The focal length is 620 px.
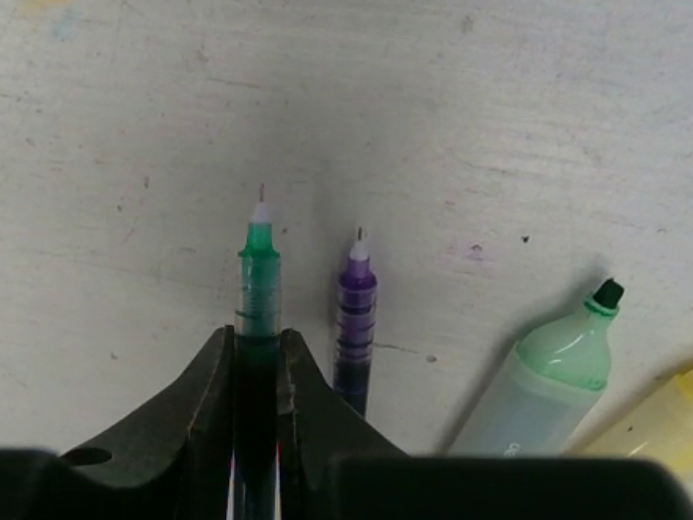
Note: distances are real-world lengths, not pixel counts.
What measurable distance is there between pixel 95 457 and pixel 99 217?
0.090 meters

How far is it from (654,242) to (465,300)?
0.043 m

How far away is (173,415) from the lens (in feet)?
0.299

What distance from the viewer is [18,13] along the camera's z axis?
125 millimetres

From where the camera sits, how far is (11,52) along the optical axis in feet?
0.422

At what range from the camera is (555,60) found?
124 mm

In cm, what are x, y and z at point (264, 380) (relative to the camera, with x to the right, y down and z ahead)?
(-1.8, 2.7, 13.4)

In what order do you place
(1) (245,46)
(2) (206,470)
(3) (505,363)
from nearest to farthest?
(2) (206,470)
(1) (245,46)
(3) (505,363)

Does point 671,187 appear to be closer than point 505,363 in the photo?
Yes

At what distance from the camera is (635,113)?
0.129 metres

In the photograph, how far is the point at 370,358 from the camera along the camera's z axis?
160 millimetres

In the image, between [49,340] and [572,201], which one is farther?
[49,340]

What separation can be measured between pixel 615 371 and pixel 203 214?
0.111 meters

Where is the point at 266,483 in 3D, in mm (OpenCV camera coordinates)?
(-17, 49, 131)

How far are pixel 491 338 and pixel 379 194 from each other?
0.049 m

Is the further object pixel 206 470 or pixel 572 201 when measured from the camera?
pixel 572 201

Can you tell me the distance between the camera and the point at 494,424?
0.162 metres

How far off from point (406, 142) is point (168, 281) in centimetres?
7.1

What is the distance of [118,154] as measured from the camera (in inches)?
5.51

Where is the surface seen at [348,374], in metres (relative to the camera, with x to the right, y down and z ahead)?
(0.000, 0.030, 0.160)

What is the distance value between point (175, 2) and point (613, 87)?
0.290 ft

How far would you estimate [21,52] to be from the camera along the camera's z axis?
129mm

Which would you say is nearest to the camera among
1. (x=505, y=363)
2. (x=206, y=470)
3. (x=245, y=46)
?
(x=206, y=470)
